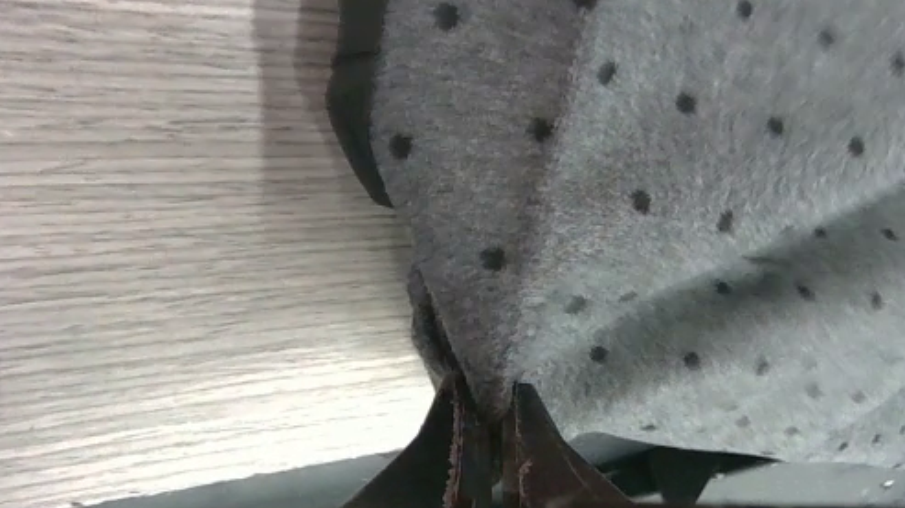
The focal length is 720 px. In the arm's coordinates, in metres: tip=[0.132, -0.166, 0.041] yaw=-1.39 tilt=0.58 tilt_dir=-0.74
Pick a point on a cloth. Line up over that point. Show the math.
Cloth: pixel (733, 134)
Where the gripper would land: (439, 329)
Offset right in the image ≈ 0.070 m
Offset up in the image ≈ 0.041 m
Image right, in the arm's axes = (cos(yaw), sin(yaw)) = (cos(-1.39), sin(-1.39)) = (0.180, -0.984)
Image up, in the arm's axes = (-sin(yaw), cos(yaw)) = (0.984, 0.180)
Move = offset right × image right + offset up × image up = 0.070 × (0.180, -0.984) + 0.041 × (0.984, 0.180) = (0.053, -0.062) m
Goal = tip + move = (0.132, -0.166) + (0.053, -0.062) = (0.185, -0.228) m
Distance to move = √(0.053² + (-0.062)²) = 0.082 m
Lined up before moving (within 0.02 m)? 0.082 ≥ 0.02, so no
